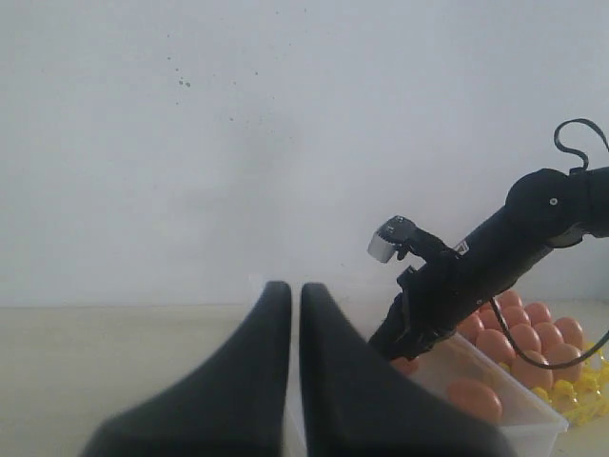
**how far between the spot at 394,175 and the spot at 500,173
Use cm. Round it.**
17 cm.

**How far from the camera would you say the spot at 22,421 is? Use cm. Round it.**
42 cm.

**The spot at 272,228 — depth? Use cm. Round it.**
66 cm.

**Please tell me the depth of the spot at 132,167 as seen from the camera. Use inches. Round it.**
23 in.

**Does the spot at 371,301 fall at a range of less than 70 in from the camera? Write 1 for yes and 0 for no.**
1

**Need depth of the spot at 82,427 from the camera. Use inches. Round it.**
17 in.

